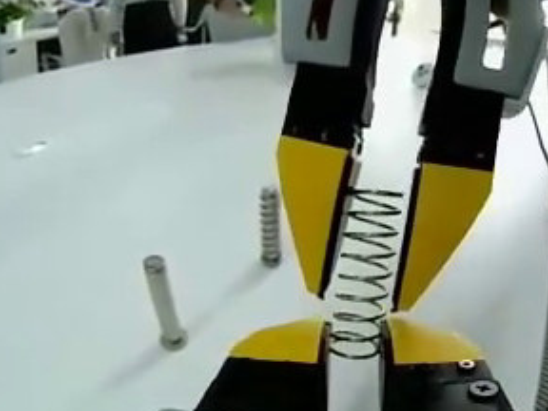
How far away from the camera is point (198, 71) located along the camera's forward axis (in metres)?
0.948

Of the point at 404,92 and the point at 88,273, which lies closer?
the point at 88,273

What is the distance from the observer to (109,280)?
0.273m

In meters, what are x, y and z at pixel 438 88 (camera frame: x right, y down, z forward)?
(0.044, -0.031, 0.100)

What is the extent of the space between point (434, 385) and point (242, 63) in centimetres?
106.7

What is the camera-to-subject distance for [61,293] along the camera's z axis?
0.255 m

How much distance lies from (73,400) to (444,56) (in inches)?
9.18

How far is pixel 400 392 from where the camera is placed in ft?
0.254

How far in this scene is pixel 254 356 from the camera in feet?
0.310

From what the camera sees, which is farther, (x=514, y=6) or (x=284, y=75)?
(x=284, y=75)

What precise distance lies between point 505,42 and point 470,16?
1.3cm

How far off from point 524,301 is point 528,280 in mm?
26

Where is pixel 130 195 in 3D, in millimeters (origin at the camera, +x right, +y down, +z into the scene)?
(-145, -6, 387)

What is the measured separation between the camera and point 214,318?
9.65 inches

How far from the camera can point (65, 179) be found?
41.2 centimetres

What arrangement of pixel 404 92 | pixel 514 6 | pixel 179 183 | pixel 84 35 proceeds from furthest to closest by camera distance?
1. pixel 84 35
2. pixel 404 92
3. pixel 179 183
4. pixel 514 6

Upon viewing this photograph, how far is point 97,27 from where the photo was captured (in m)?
2.564

